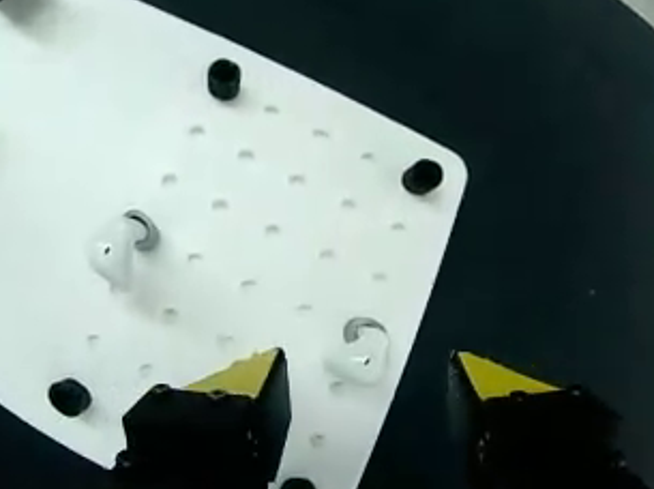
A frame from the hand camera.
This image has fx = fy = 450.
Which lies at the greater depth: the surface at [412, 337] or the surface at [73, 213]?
the surface at [412, 337]
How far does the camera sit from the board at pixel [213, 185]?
around 150 mm
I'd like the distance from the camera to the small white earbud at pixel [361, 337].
around 145 mm
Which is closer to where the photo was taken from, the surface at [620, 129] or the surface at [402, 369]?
the surface at [402, 369]
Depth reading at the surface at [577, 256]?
around 189 mm
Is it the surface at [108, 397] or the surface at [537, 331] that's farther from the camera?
the surface at [537, 331]
